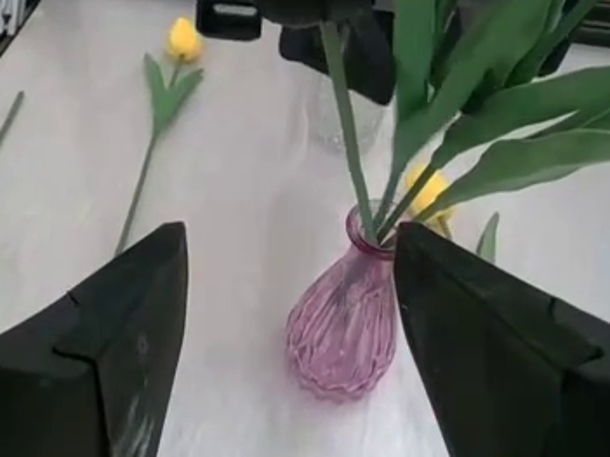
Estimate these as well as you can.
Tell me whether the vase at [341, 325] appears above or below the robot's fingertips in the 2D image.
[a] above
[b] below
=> b
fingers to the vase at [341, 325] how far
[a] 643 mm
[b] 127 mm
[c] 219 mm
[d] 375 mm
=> c
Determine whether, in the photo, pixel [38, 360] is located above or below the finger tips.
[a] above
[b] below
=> b
